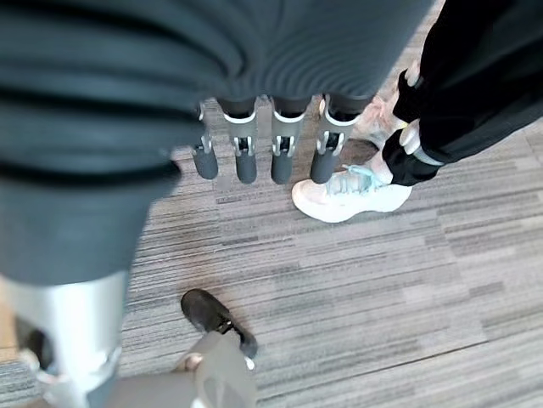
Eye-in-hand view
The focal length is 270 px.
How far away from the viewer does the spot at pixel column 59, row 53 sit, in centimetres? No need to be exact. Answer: 4 cm.
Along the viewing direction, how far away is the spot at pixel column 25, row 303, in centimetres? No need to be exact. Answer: Around 6 cm.
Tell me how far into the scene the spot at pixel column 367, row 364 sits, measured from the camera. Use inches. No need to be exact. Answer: Its depth is about 21 in.
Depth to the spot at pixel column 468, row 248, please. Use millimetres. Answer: I'd say 625 mm.
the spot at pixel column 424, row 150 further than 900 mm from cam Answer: No.
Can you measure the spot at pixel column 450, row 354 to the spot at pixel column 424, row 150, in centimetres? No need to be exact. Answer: My estimate is 43 cm.
